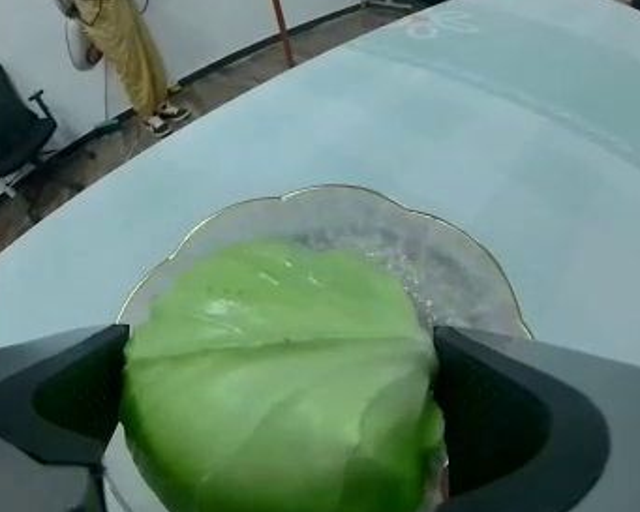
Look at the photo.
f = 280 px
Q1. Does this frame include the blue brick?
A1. No

Q2. Find the dish and give the pixel. Not visible? Then just say 'null'.
A2. 481,271

Q3. Find a cabbage and give the pixel. Not visible? Then just say 'null'.
A3. 273,347

Q4. Please report the distance between the lens and the spot at 160,134. No need to be exact. Write numbers in words.
A4. One thousand six hundred one millimetres

